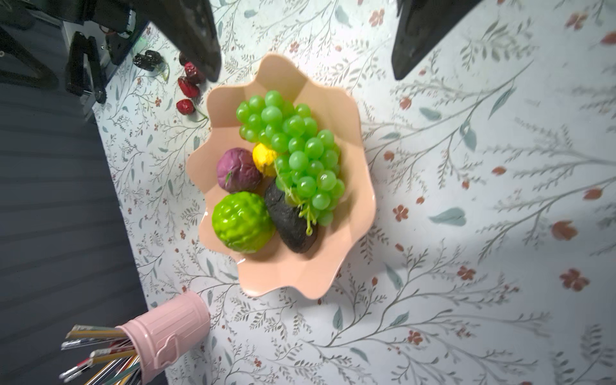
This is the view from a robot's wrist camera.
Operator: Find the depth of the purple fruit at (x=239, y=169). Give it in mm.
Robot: I'd estimate 262 mm.
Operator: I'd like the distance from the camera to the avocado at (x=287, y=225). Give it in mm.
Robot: About 238 mm.
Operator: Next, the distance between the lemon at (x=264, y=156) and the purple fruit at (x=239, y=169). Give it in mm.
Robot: Close to 40 mm.
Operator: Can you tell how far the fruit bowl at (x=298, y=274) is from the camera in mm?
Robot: Approximately 254 mm.
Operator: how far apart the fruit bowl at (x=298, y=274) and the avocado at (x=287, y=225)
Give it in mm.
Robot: ~60 mm
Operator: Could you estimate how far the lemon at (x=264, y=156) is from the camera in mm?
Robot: I'd estimate 244 mm.
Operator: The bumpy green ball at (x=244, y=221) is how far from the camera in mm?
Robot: 242 mm, roughly.
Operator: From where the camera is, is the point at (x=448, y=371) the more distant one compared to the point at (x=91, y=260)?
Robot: no
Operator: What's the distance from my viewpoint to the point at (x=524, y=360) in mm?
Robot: 200 mm, roughly.
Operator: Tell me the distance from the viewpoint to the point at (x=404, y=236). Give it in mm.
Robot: That's 240 mm.
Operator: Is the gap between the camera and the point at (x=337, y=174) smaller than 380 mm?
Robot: yes
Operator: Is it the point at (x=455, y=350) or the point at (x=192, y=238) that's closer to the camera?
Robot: the point at (x=455, y=350)
